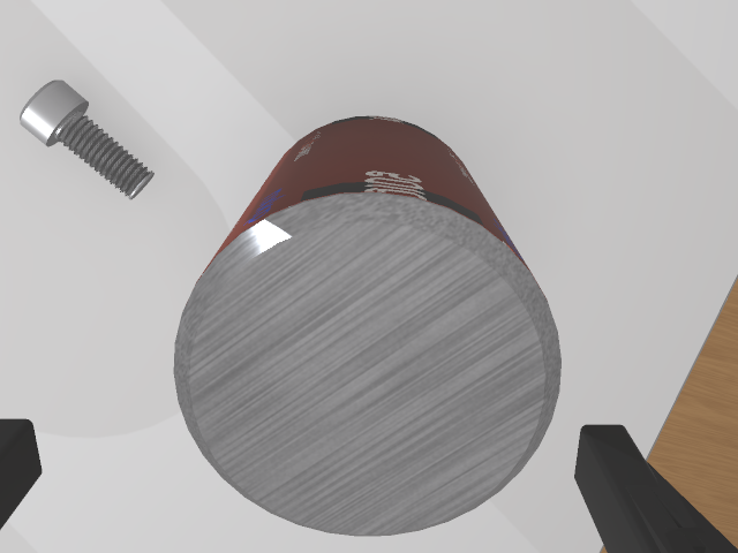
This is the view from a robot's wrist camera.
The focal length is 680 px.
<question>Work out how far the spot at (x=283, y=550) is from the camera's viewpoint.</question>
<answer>approximately 27.8 centimetres</answer>
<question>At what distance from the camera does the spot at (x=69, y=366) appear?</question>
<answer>approximately 24.9 centimetres</answer>
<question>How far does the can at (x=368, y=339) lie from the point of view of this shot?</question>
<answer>approximately 12.2 centimetres</answer>
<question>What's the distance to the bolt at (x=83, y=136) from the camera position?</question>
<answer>approximately 20.5 centimetres</answer>
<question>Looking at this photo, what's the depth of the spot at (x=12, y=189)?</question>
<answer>approximately 22.6 centimetres</answer>
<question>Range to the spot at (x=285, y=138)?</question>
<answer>approximately 21.9 centimetres</answer>
